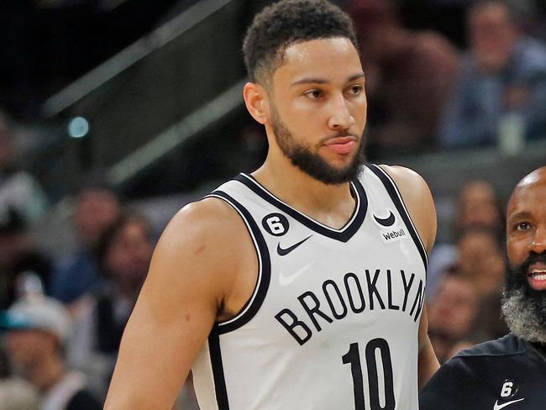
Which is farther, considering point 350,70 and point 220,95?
point 220,95

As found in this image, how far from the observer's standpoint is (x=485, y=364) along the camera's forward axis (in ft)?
22.1

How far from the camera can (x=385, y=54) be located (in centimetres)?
1550

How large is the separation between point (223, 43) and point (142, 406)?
454 inches

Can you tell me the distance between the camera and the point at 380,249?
637cm

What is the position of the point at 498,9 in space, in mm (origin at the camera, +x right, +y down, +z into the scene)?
(1331, -1153, 14211)

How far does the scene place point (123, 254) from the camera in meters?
13.7

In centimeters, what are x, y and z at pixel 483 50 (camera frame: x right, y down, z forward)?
(126, -92, 1441)

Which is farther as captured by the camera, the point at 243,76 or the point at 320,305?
the point at 243,76

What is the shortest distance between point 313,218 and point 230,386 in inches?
20.5

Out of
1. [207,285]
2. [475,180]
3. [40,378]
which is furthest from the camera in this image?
[475,180]

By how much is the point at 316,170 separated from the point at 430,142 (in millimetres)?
8958

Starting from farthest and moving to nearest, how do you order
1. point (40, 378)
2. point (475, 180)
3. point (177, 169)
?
point (177, 169) → point (475, 180) → point (40, 378)

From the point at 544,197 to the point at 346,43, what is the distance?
2.53ft

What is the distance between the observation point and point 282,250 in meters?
6.12

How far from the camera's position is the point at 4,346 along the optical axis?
12.4 meters

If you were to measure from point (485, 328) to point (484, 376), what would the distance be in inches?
166

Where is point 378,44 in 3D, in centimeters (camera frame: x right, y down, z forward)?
(68, -103, 1557)

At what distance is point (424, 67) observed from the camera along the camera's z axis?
15.2m

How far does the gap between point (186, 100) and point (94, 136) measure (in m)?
0.72

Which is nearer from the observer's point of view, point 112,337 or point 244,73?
point 112,337

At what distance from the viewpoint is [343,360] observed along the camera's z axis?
20.0 ft

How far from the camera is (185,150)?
17187 mm
